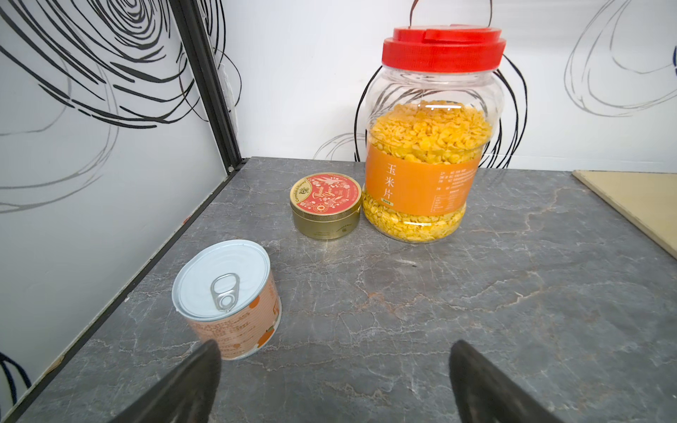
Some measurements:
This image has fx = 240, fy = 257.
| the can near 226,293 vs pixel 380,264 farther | Pixel 380,264 |
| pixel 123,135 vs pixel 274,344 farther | Pixel 123,135 |
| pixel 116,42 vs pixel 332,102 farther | Pixel 332,102 |
